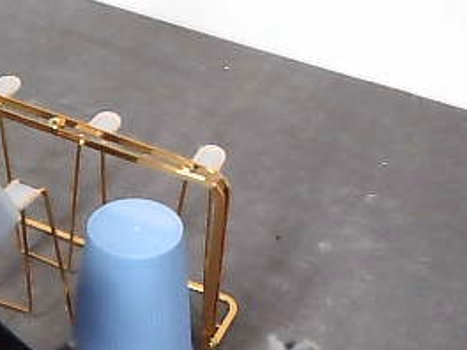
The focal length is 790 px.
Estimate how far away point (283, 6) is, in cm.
85.5
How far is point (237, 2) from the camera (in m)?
0.88
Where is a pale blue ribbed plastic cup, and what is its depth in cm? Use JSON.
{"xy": [131, 299], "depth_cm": 44.7}
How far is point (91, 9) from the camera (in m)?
0.93
